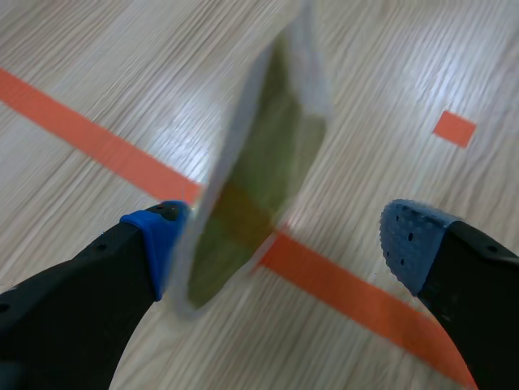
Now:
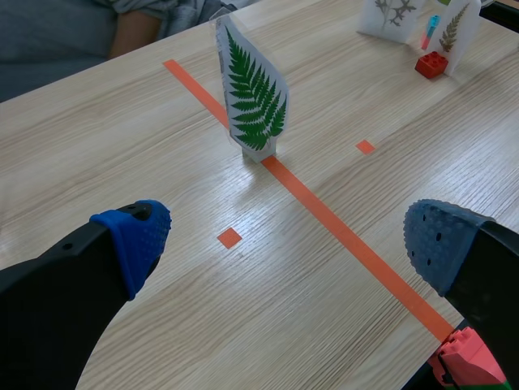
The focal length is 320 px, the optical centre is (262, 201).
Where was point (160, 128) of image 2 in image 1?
out of view
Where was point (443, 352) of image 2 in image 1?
out of view
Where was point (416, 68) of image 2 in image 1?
out of view
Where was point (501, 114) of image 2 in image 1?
out of view
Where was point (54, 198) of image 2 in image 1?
out of view
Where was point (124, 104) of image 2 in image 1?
out of view
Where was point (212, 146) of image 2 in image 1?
hidden
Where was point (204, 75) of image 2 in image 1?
[51, 68]
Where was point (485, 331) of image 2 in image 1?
on the gripper
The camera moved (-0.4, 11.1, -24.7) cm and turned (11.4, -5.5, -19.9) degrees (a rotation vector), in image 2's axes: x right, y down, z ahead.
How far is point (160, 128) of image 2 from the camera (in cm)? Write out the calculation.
In image 1: out of view, so can't triangulate
Estimated depth ~ 44.2 cm
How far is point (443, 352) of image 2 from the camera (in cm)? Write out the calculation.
In image 1: out of view, so can't triangulate
Estimated depth ~ 28.6 cm
